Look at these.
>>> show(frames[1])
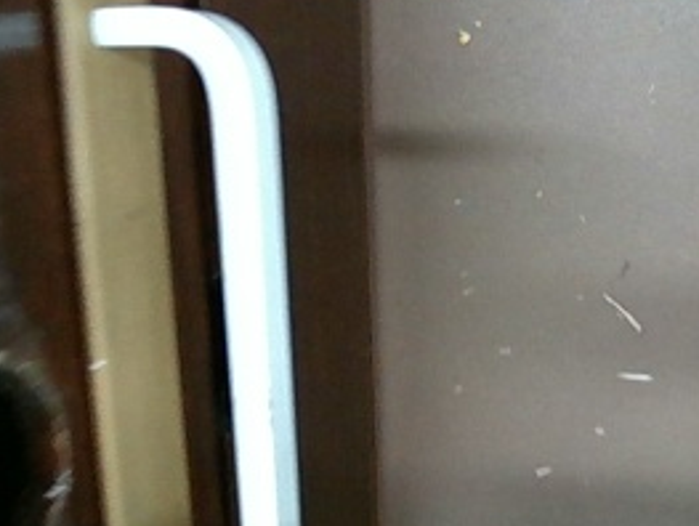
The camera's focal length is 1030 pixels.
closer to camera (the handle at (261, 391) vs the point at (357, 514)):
handle at (261, 391)
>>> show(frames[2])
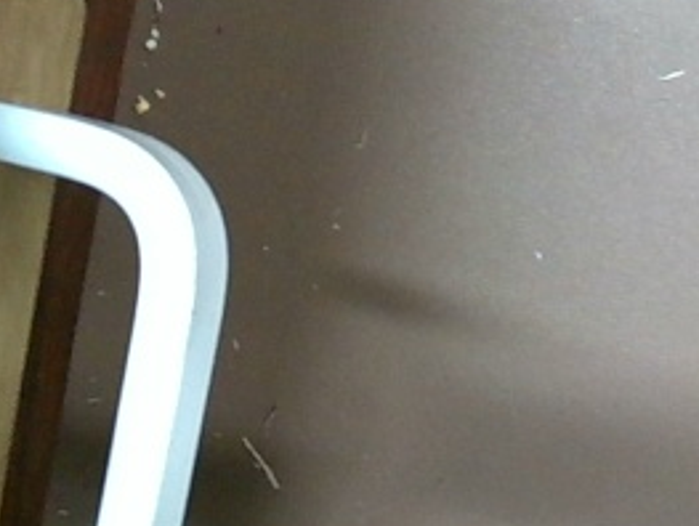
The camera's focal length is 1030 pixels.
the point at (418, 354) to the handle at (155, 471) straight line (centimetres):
15.0
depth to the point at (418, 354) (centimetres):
27.6
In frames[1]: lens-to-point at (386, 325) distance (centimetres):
36.6
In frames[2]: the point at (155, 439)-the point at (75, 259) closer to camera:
point at (155, 439)
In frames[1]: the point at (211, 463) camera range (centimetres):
24.6
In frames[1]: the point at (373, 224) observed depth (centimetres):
36.0
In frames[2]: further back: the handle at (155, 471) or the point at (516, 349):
point at (516, 349)
